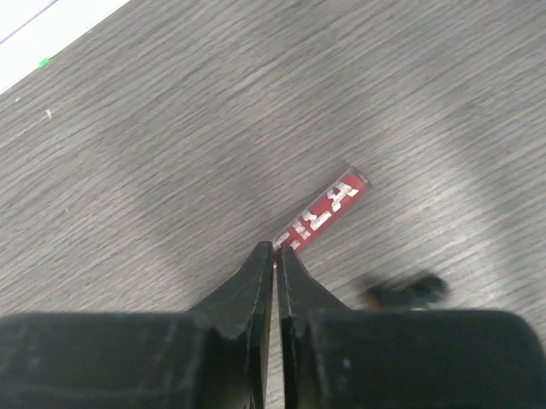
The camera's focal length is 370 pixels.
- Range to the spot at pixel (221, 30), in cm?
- 16.0 centimetres
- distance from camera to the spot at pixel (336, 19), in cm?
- 15.2 centimetres
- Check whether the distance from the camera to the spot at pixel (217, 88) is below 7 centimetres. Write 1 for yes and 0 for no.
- 0
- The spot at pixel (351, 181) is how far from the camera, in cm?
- 15.4 centimetres
